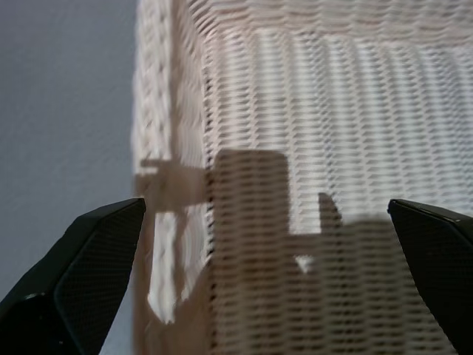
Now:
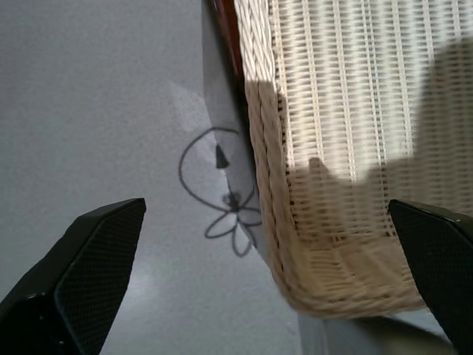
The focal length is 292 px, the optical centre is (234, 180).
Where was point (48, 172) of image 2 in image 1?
out of view
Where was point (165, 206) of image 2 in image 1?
hidden
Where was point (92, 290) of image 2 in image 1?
on the gripper
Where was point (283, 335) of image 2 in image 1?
out of view
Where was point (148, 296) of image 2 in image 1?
out of view
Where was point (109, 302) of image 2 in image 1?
on the gripper
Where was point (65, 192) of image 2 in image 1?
out of view
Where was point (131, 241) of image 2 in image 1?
on the gripper
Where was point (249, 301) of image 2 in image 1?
out of view
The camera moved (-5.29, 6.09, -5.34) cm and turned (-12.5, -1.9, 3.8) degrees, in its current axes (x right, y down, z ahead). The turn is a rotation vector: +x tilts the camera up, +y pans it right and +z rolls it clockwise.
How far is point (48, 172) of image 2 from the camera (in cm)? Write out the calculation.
Same point in image 1: out of view, so can't triangulate
Estimated depth ≈ 62.5 cm
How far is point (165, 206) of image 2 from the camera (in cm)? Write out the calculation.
Same point in image 1: hidden, so can't triangulate
Estimated depth ≈ 61.0 cm
